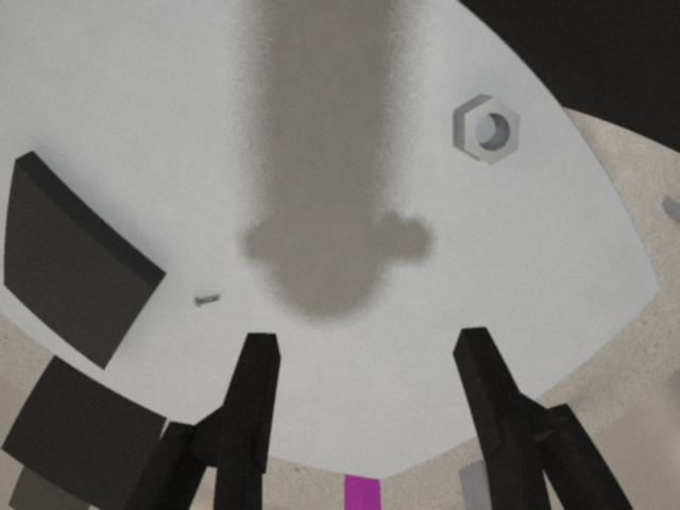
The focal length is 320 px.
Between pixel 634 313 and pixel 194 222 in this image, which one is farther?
pixel 634 313

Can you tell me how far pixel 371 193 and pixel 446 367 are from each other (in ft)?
0.72

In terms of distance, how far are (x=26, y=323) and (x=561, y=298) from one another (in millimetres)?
731

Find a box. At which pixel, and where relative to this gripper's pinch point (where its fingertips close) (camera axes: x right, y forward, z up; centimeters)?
[71,264], offset (-25.9, 12.4, 2.1)

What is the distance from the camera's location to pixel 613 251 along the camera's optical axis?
0.782ft

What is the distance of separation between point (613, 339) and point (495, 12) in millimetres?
2157

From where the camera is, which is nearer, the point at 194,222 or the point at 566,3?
the point at 194,222

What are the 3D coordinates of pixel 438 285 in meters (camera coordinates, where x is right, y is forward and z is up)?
(0.083, 0.260, -0.026)

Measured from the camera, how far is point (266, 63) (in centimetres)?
16.7

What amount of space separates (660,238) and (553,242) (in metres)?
1.79

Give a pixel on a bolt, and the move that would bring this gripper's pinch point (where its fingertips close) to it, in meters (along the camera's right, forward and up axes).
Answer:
(205, 301), offset (-0.130, 0.166, -0.012)

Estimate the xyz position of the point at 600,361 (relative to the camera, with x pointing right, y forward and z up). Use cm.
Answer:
(188.4, 166.0, -77.1)

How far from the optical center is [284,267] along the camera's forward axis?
0.25 metres

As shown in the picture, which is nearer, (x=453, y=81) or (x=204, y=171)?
(x=453, y=81)

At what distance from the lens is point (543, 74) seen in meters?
0.54

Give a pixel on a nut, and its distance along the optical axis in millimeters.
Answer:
(502, 135), 179 millimeters

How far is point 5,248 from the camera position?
21.3cm

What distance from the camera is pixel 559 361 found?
33.2cm

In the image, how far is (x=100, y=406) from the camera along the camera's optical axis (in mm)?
1356

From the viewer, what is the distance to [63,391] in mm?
1243
